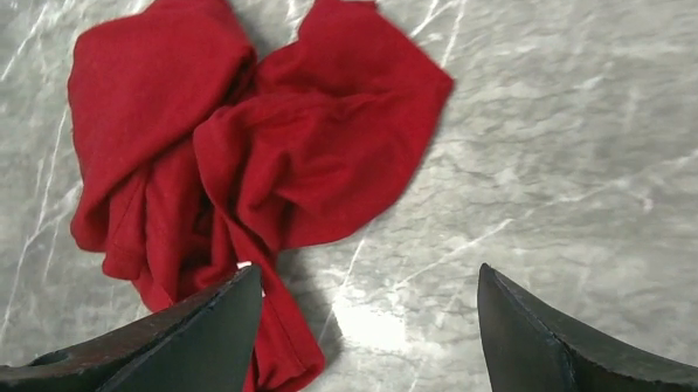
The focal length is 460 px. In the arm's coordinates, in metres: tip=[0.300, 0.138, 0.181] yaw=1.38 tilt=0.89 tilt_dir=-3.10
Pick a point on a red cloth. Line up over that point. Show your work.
Red cloth: at (222, 158)
Spot straight below the gripper: (446, 244)
Error right in the image: about -0.120 m
Error up in the image: about 0.053 m
Image right, in the arm's axes = (cos(yaw), sin(yaw)) = (cos(1.38), sin(1.38)) = (0.190, 0.982)
Image up, in the arm's axes = (-sin(yaw), cos(yaw)) = (-0.982, 0.190)
Move = error right * image right + error up * image up = -0.120 * (0.190, 0.982) + 0.053 * (-0.982, 0.190) = (-0.075, -0.108) m
New position = tip + move = (0.300, 0.138) + (-0.075, -0.108) = (0.225, 0.030) m
Length of the move = sqrt((-0.075)^2 + (-0.108)^2) = 0.131 m
Lined up before the move (within 0.02 m)? 0.131 >= 0.02, so no
